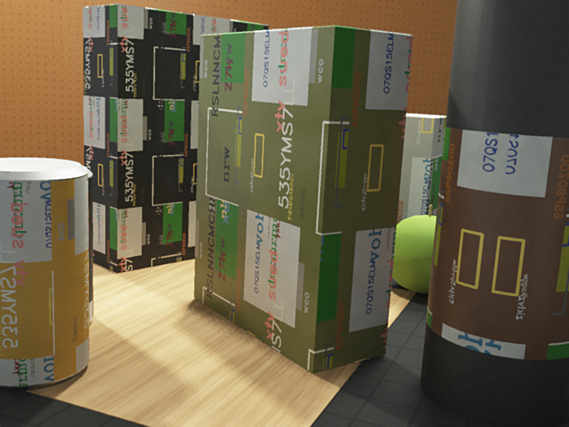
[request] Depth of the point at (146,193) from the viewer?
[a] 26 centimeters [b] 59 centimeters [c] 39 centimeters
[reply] b
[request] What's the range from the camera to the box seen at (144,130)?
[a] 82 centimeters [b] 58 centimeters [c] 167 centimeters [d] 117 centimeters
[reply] b
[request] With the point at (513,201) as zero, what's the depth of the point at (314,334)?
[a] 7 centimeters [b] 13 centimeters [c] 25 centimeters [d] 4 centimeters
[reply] a
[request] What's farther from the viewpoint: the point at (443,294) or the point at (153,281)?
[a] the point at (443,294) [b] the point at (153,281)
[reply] b
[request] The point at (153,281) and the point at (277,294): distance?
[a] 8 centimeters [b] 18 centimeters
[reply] b
